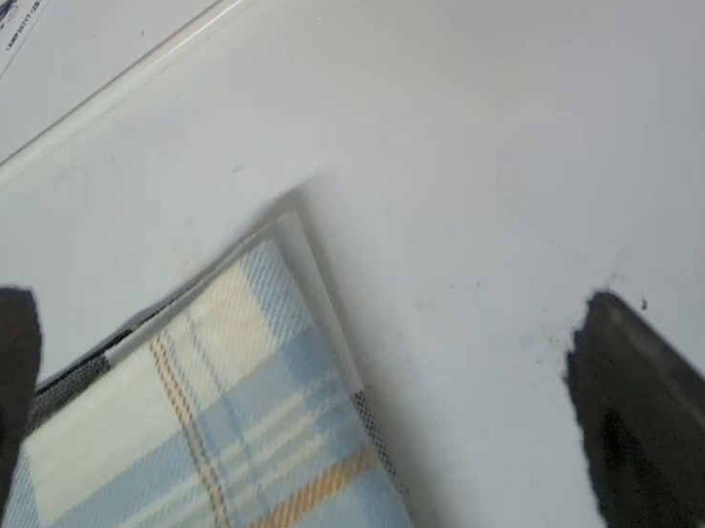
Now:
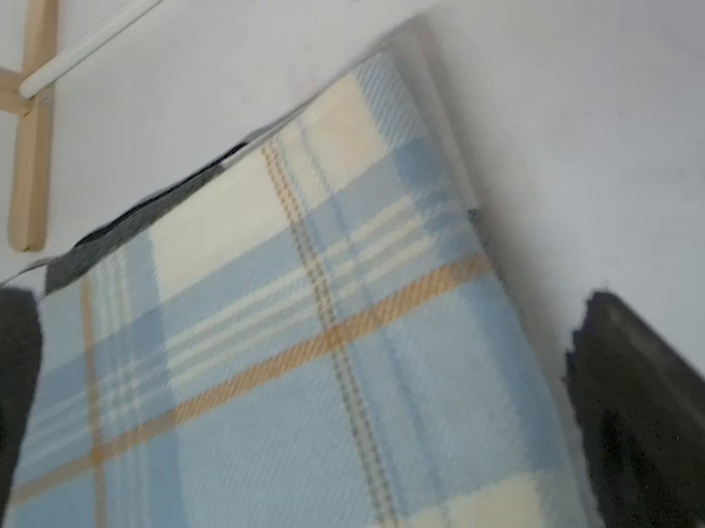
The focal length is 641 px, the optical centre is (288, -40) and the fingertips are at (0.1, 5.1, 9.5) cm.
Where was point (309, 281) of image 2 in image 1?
[204, 489]
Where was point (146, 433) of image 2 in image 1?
out of view
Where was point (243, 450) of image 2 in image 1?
out of view
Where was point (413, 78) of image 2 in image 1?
[296, 262]
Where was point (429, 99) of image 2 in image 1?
[312, 282]
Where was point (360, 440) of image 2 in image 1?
out of view
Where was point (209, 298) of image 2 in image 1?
[99, 517]
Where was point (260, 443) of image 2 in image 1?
out of view
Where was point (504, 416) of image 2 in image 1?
out of view
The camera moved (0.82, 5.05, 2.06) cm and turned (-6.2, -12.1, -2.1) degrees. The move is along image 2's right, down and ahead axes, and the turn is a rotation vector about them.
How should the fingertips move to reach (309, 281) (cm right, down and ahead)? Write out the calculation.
Match in image 1: (204, 489)
Lens distortion: small, but non-square pixels can throw off triangulation
Depth ≈ 27.2 cm
Right of the camera ≈ 0.9 cm
Down from the camera ≈ 12.7 cm
From the fingertips = (right, down, depth) - fingertips = (0.9, 12.7, 27.2) - (0.1, 5.1, 9.5) = (0.8, 7.6, 17.7) cm
Would closing now pinch that exact spot? no
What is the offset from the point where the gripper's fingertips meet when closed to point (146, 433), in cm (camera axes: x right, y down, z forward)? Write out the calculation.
Match in image 1: out of view, so can't triangulate
Depth ≈ 29.9 cm
Right of the camera ≈ -6.7 cm
Down from the camera ≈ 20.6 cm
From the fingertips = (right, down, depth) - fingertips = (-6.7, 20.6, 29.9) - (0.1, 5.1, 9.5) = (-6.8, 15.5, 20.4) cm
Would closing now pinch that exact spot? no
